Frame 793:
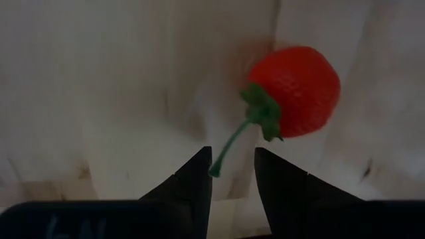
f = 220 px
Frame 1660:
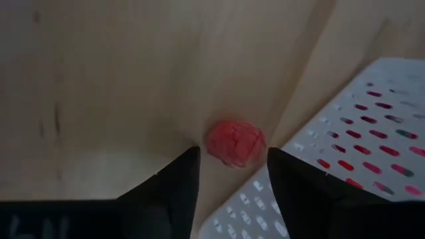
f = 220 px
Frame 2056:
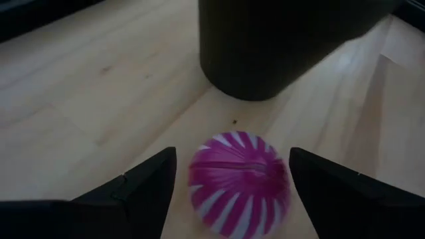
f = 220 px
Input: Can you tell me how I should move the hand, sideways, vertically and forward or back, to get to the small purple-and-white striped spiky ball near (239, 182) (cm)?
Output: right 0.1 / down 0.4 / back 1.5
